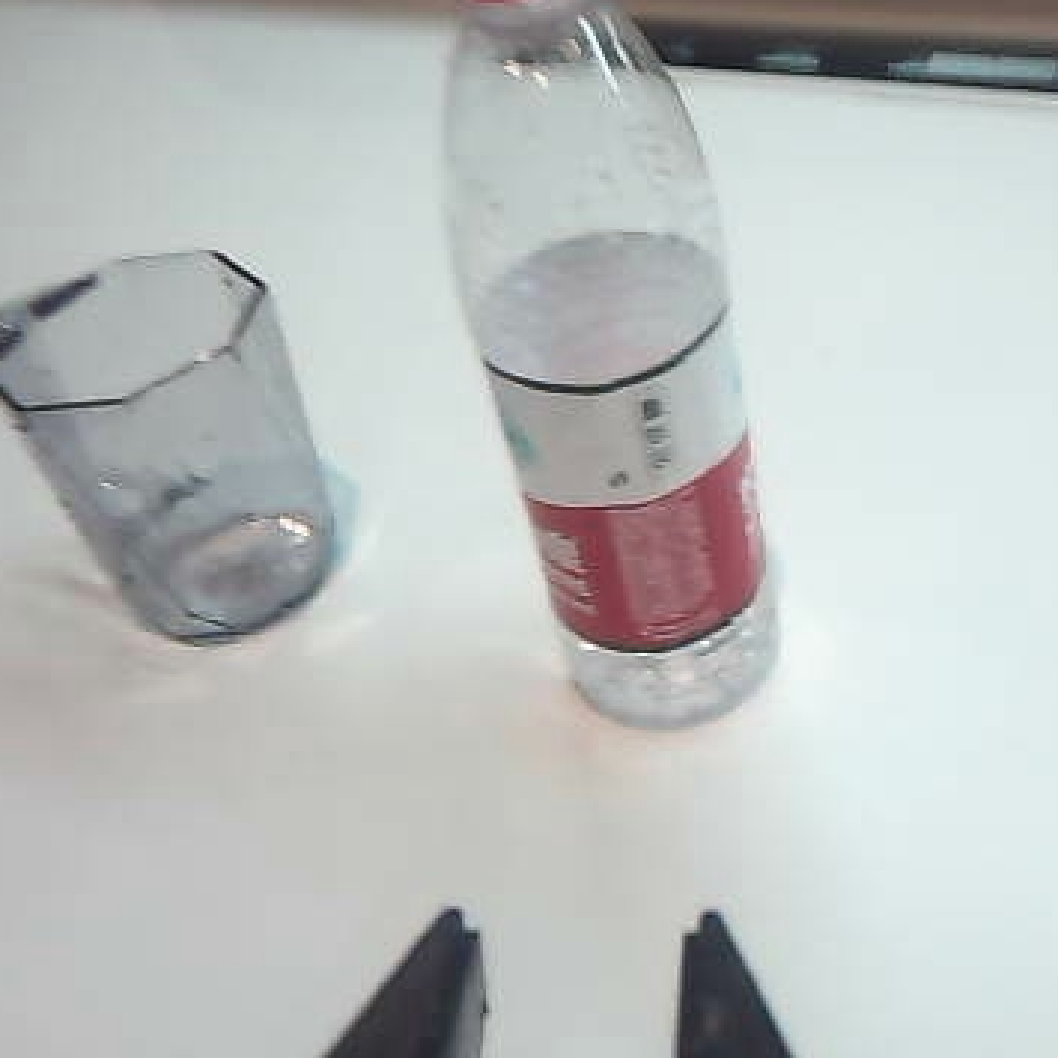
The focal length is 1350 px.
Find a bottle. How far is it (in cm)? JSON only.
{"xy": [579, 204], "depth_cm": 27.8}
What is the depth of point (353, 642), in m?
0.424
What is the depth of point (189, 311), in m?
0.416
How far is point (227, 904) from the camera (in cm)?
35.6
